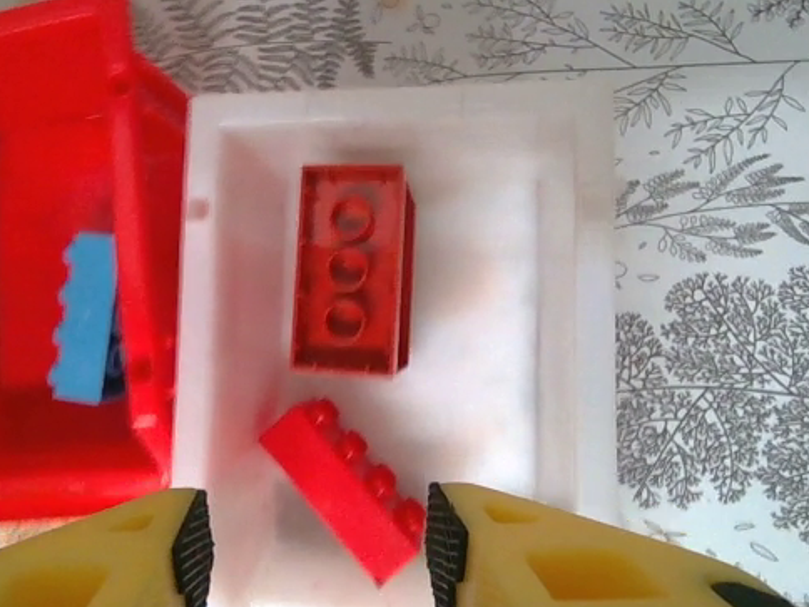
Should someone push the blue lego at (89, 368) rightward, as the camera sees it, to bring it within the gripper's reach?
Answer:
yes
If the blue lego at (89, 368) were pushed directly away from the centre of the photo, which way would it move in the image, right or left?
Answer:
left
